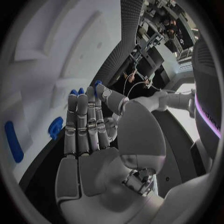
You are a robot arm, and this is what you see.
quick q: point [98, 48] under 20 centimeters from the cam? Yes
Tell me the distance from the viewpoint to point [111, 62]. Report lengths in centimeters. I'd estimate 29.6 centimeters.
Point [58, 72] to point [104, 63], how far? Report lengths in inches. approx 7.9 inches
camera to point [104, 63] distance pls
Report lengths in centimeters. About 23.4 centimeters from the camera.
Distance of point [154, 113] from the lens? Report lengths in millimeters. That's 2155 millimeters.
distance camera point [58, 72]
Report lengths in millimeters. About 76 millimeters.
